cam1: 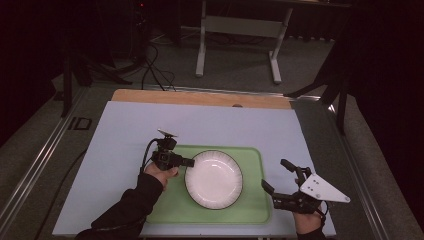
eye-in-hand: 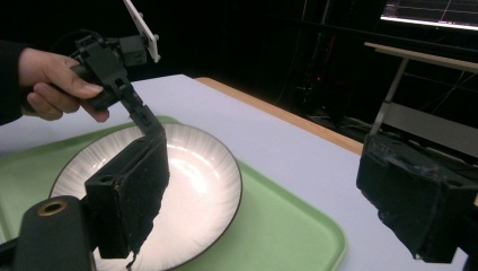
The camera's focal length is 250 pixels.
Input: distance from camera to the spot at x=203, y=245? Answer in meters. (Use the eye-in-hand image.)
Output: Approx. 0.236 m.
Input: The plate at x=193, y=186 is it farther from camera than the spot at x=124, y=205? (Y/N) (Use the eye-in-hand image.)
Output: Y.
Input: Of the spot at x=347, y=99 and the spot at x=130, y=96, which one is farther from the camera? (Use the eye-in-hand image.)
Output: The spot at x=347, y=99.
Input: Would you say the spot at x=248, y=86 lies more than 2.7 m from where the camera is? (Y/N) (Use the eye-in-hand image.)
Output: N.
